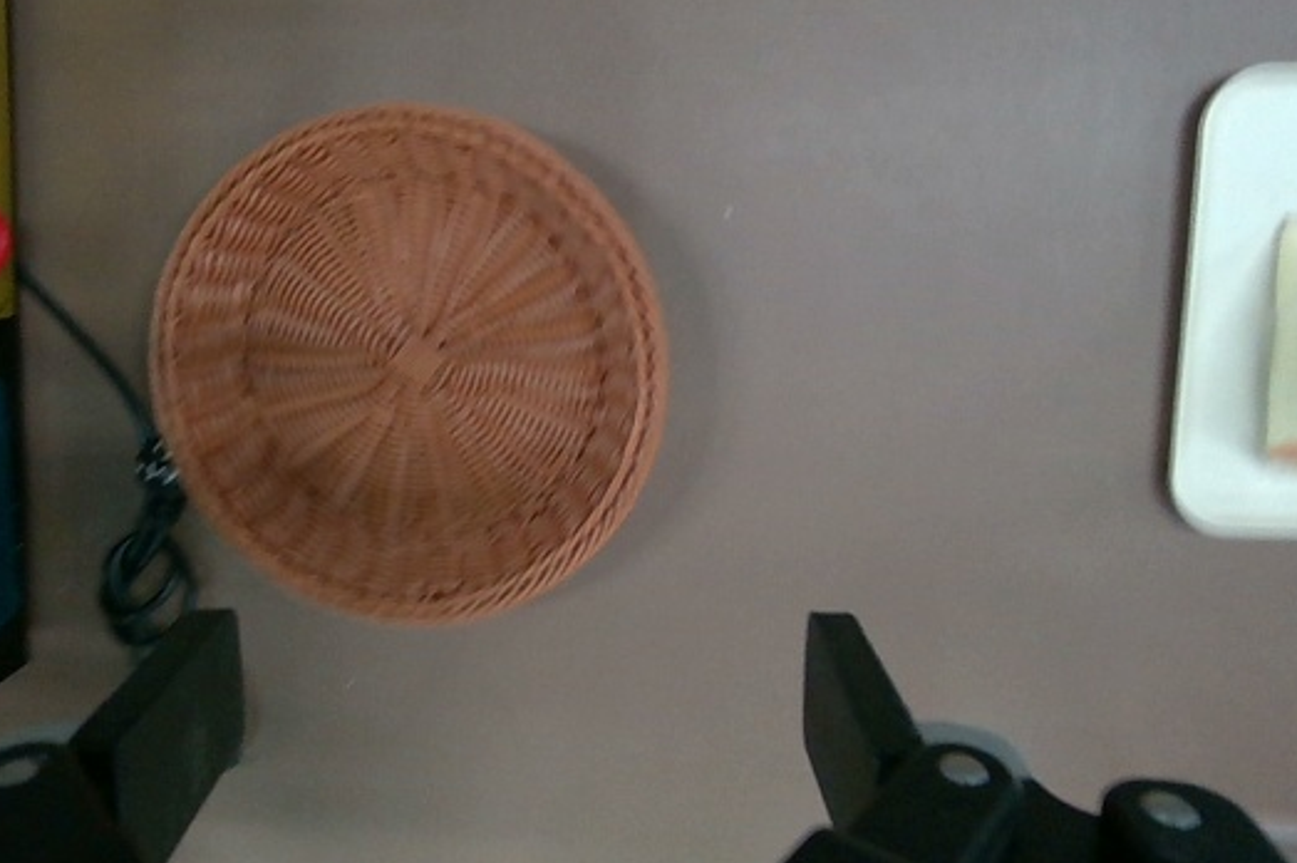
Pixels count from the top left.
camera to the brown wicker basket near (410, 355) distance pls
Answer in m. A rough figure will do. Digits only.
0.57
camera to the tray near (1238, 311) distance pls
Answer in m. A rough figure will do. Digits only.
0.55
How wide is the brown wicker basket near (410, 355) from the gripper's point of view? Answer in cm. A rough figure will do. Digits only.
29
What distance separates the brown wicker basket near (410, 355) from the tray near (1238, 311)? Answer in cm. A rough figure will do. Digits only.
48
